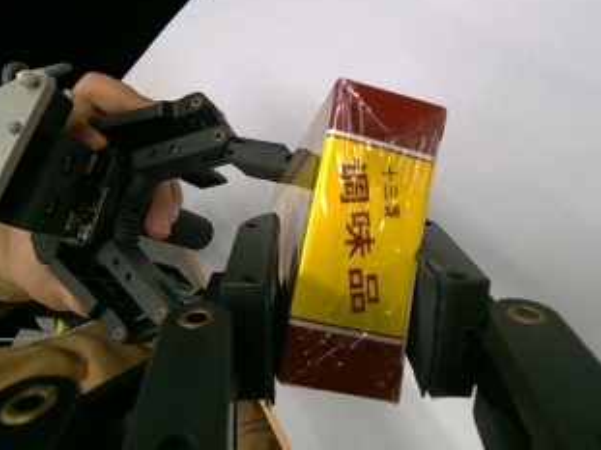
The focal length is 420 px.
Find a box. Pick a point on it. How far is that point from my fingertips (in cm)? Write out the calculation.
Where the fingertips would meet: pixel (332, 242), depth ~ 11.2 cm
Box: pixel (352, 194), depth ~ 8.0 cm
Ahead = object depth - fingertip depth = 8.0 - 11.2 = -3.2 cm
Right of the fingertips ~ 0.1 cm
Down from the fingertips ~ -1.1 cm
Distance = sqrt(ahead**2 + right**2 + down**2) = sqrt((-3.2)**2 + 0.1**2 + (-1.1)**2) = 3.4 cm
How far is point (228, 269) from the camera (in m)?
0.079
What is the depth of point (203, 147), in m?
0.190
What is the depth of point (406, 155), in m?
0.081
